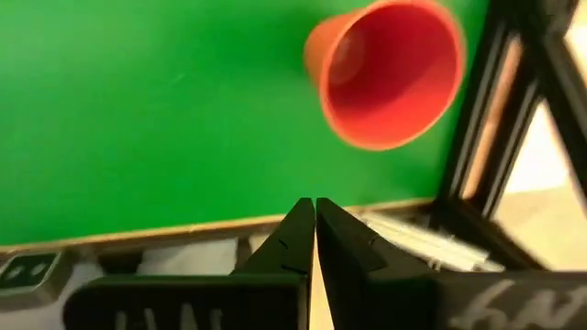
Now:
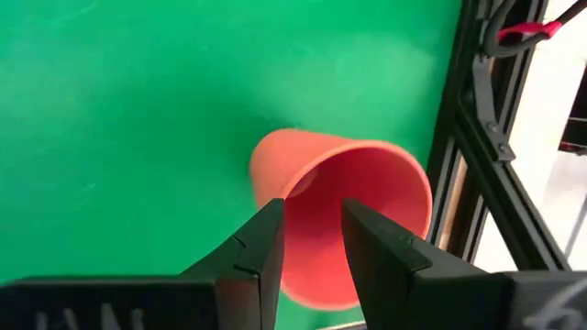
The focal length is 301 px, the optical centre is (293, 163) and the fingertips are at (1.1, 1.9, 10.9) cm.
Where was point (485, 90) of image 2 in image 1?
out of view
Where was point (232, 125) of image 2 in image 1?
[286, 23]
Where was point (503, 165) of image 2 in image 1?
[556, 41]
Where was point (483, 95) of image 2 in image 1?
out of view
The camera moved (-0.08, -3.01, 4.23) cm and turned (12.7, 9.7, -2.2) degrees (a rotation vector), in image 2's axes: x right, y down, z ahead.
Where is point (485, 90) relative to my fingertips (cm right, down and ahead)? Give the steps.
In image 1: out of view, so can't triangulate
Depth ≈ 23.4 cm
Right of the camera ≈ 15.2 cm
Down from the camera ≈ -5.7 cm
Offset = (right, down, depth) - fingertips = (15.2, -5.7, 23.4) - (1.1, 1.9, 10.9) = (14.1, -7.6, 12.5) cm
If I closed now, would that point be between the fingertips? no
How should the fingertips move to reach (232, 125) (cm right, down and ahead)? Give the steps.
In image 1: (286, 23)
Lens distortion: small
With the camera's turn undone = (286, 23) rotated by (-12.7, -9.7, 2.2) degrees = (240, 95)
Shift in y = 95 - 125 = -30 px
Pixels from centre = 95 - 163 = -68 px
Depth = (focal length · move down - pixels from centre · move ahead) / shift = (301 · (-3.01) - (-68) · 4.23) / (-30) = (-906.01 - (-287.64)) / (-30) = -618.37 / (-30) = 20.6 cm
Right of the camera = (x - centre x) · depth / focal length = (232 - 293) · 20.6 / 301 = -4.2 cm
Down from the camera = (y - centre y) · depth / focal length = (125 - 163) · 20.6 / 301 = -2.6 cm
Offset = (right, down, depth) - fingertips = (-4.2, -2.6, 20.6) - (1.1, 1.9, 10.9) = (-5.3, -4.5, 9.7) cm
If I closed now, would that point be between the fingertips? no
